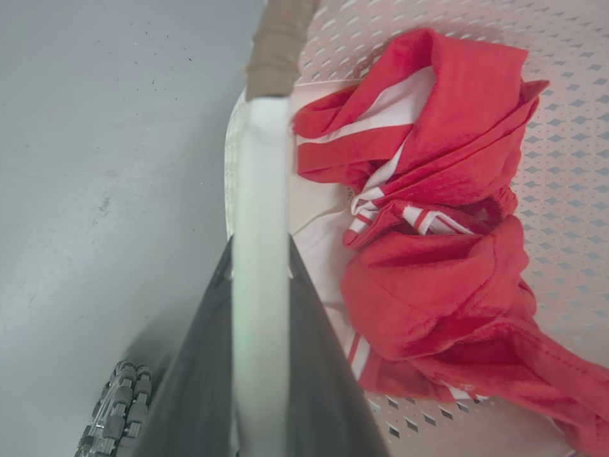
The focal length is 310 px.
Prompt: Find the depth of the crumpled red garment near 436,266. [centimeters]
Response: ~21.9 cm

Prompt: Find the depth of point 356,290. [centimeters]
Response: ~22.6 cm

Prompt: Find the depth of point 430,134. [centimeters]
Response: ~21.5 cm

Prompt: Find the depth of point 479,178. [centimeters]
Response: ~23.5 cm

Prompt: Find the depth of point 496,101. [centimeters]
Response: ~22.0 cm

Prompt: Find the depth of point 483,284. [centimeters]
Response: ~21.7 cm

